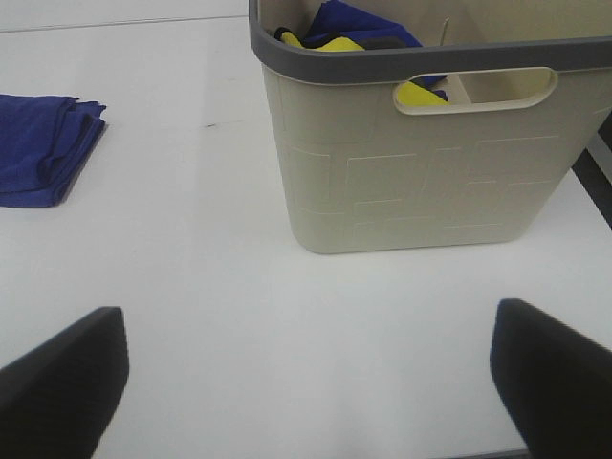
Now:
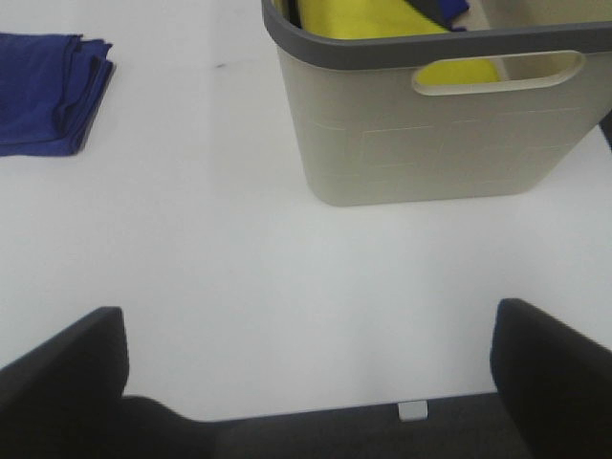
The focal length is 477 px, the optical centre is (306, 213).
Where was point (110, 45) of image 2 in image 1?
[104, 107]
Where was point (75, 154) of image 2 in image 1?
[56, 205]
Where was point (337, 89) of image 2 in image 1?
[320, 107]
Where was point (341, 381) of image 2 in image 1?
[329, 438]
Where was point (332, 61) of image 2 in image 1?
[315, 74]
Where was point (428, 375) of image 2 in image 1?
[425, 430]
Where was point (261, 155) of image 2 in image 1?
[247, 205]
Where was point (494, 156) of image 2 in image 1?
[479, 191]
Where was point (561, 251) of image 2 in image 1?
[556, 297]
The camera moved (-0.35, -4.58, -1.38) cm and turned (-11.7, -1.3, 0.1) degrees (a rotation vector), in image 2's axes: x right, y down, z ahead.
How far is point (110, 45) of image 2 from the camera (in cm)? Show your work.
In image 1: (104, 107)
Lens distortion: small
With the camera's turn undone = (104, 107) rotated by (11.7, 1.3, -0.1) degrees = (103, 0)
Shift in y = 0 - 45 = -45 px
Pixels from centre = 0 - 213 = -213 px
Depth = (focal length * move down - pixels from centre * move ahead) / shift = (477 * (-4.58) - (-213) * (-1.38)) / (-45) = (-2184.66 - 293.94) / (-45) = -2478.6 / (-45) = 55.1 cm
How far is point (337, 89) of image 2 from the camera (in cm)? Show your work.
In image 1: (320, 107)
Lens distortion: small
With the camera's turn undone = (320, 107) rotated by (11.7, 1.3, -0.1) degrees = (332, -2)
Shift in y = -2 - 89 = -91 px
Pixels from centre = -2 - 213 = -215 px
Depth = (focal length * move down - pixels from centre * move ahead) / shift = (477 * (-4.58) - (-215) * (-1.38)) / (-91) = (-2184.66 - 296.7) / (-91) = -2481.36 / (-91) = 27.3 cm
